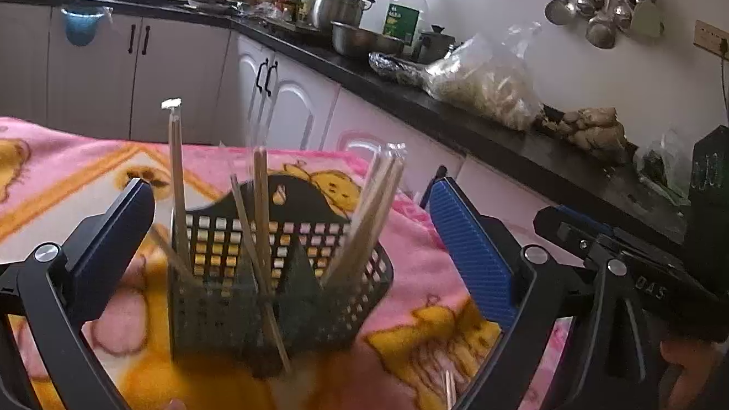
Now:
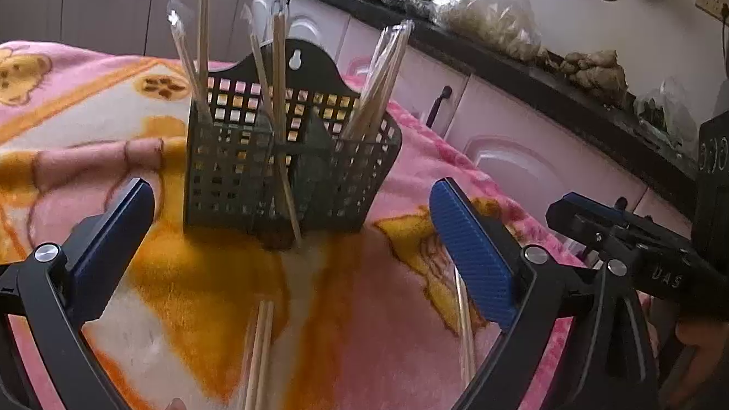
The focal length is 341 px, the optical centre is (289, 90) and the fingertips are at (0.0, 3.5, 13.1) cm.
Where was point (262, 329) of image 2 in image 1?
out of view
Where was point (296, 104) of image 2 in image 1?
[281, 235]
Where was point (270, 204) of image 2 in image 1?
[258, 333]
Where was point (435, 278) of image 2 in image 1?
[425, 387]
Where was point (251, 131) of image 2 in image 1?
[234, 276]
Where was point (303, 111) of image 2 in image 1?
[289, 241]
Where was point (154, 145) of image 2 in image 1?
[136, 265]
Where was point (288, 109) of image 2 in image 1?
[273, 241]
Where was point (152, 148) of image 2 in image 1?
[134, 268]
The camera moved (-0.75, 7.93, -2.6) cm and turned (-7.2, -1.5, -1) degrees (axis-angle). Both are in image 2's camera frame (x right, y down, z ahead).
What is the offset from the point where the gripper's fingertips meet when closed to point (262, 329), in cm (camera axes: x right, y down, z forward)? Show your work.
In image 1: out of view, so can't triangulate
Depth by eye ~ 19.3 cm
Right of the camera ~ -1.9 cm
Down from the camera ~ 16.6 cm
Offset = (right, down, depth) - fingertips = (-1.9, 16.6, 19.3) - (0.0, 3.5, 13.1) = (-1.9, 13.1, 6.2) cm
Between the fingers? no
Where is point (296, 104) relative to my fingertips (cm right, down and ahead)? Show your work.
In image 1: (281, 235)
Lens distortion: too large to triangulate
Depth by eye ~ 32.4 cm
Right of the camera = (x - centre x) * depth / focal length = (296 - 289) * 32.4 / 341 = 0.7 cm
Down from the camera = (y - centre y) * depth / focal length = (104 - 90) * 32.4 / 341 = 1.3 cm
Offset = (right, down, depth) - fingertips = (0.7, 1.3, 32.4) - (0.0, 3.5, 13.1) = (0.7, -2.2, 19.3) cm
Between the fingers? no
